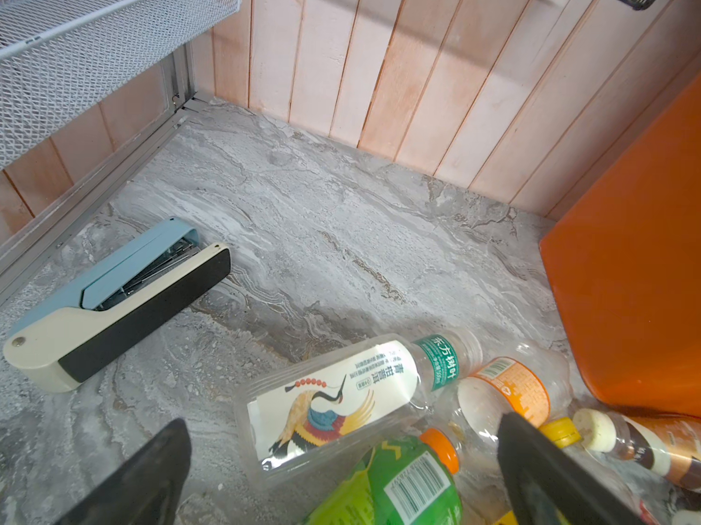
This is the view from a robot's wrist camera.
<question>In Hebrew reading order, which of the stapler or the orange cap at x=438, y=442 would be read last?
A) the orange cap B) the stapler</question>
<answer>B)</answer>
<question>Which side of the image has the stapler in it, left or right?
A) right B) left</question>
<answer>B)</answer>
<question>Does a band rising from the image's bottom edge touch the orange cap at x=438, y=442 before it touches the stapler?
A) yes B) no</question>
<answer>A)</answer>
